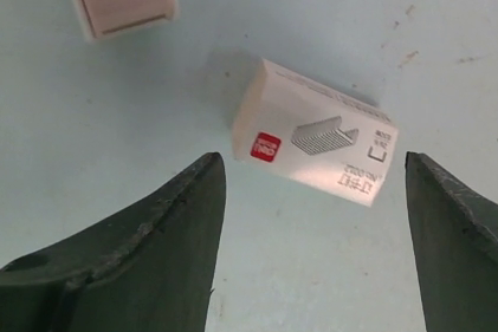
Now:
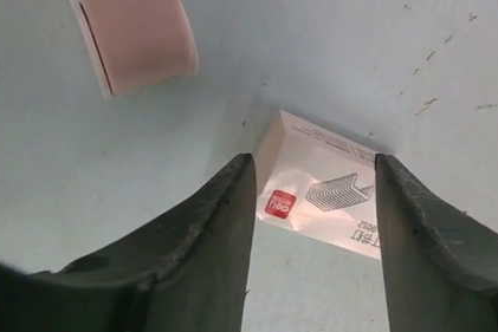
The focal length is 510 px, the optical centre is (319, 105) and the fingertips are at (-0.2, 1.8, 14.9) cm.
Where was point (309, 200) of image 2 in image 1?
[294, 143]
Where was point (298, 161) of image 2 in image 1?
[281, 105]
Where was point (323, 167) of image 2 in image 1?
[307, 111]
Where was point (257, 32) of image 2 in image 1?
out of view
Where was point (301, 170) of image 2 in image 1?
[284, 114]
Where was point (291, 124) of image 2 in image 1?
[274, 70]
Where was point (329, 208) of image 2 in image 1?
[315, 152]
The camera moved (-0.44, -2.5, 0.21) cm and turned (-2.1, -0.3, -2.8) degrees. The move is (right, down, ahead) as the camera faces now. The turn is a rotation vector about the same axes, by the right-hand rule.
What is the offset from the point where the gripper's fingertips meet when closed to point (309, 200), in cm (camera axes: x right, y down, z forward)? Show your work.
In image 1: (294, 143)
Lens distortion: small
Without the rotation = (294, 143) rotated by (2.1, 0.3, 2.8) degrees = (295, 123)
Parallax in y = 123 - 200 = -77 px
Pixels from centre = 123 - 105 = 18 px
Depth = (focal length · move down - pixels from centre · move ahead) / parallax = (510 · (-2.5) - 18 · 0.21) / (-77) = (-1275 - 3.78) / (-77) = -1278.78 / (-77) = 16.6 cm
Right of the camera = (x - centre x) · depth / focal length = (309 - 319) · 16.6 / 510 = -0.3 cm
Down from the camera = (y - centre y) · depth / focal length = (200 - 105) · 16.6 / 510 = 3.1 cm
Offset = (right, down, depth) - fingertips = (-0.3, 3.1, 16.6) - (-0.2, 1.8, 14.9) = (-0.1, 1.3, 1.7) cm
Between the fingers? no
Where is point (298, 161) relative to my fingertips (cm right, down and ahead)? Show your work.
In image 1: (281, 105)
Lens distortion: small
Without the rotation = (281, 105) rotated by (2.1, 0.3, 2.8) degrees = (284, 85)
Parallax in y = 85 - 161 = -76 px
Pixels from centre = 85 - 105 = -20 px
Depth = (focal length · move down - pixels from centre · move ahead) / parallax = (510 · (-2.5) - (-20) · 0.21) / (-76) = (-1275 - (-4.2)) / (-76) = -1270.8 / (-76) = 16.7 cm
Right of the camera = (x - centre x) · depth / focal length = (298 - 319) · 16.7 / 510 = -0.7 cm
Down from the camera = (y - centre y) · depth / focal length = (161 - 105) · 16.7 / 510 = 1.8 cm
Offset = (right, down, depth) - fingertips = (-0.7, 1.8, 16.7) - (-0.2, 1.8, 14.9) = (-0.5, 0.0, 1.8) cm
Between the fingers? maybe
